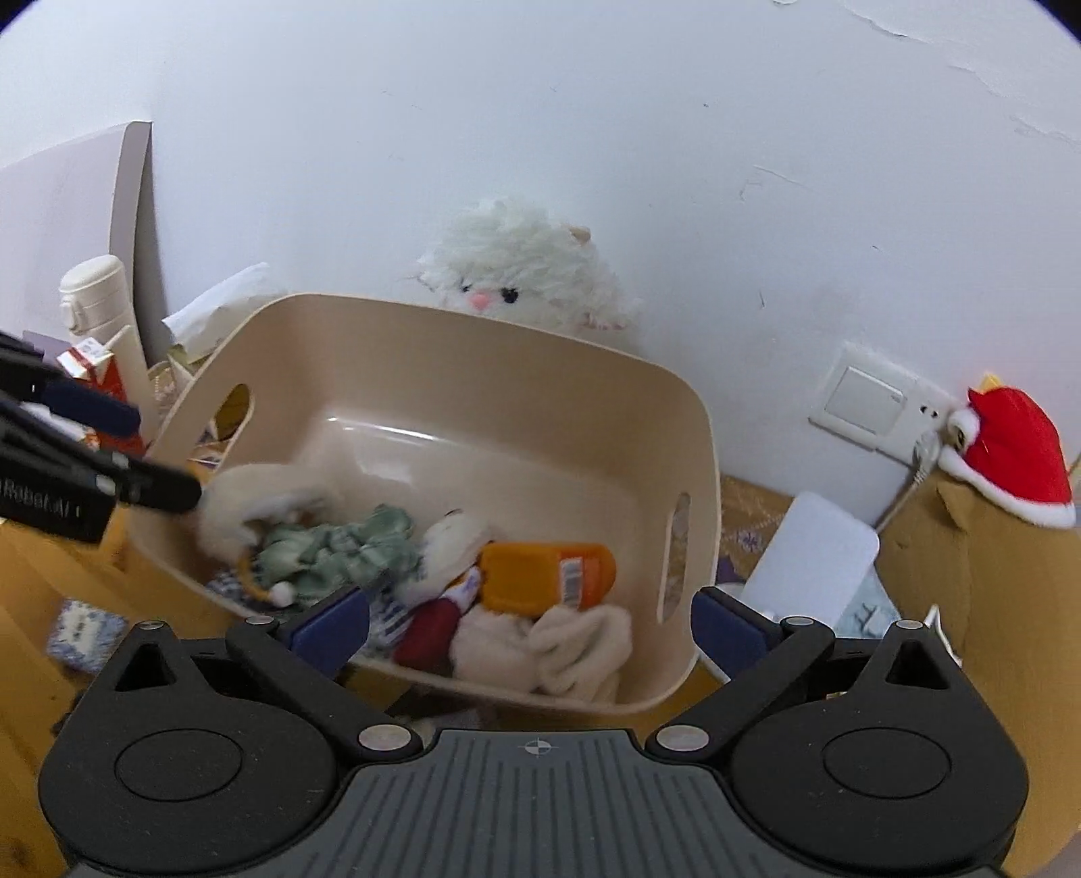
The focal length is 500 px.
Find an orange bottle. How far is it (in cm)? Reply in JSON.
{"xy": [541, 575], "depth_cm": 24.9}
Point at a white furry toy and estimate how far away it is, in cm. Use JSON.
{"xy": [250, 500], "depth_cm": 23.2}
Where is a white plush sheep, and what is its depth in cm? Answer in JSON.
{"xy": [521, 271], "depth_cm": 30.0}
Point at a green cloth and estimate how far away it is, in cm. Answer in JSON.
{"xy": [338, 548], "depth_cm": 24.8}
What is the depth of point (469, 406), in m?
0.342
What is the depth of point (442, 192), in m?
0.365
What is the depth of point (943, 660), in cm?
6.4
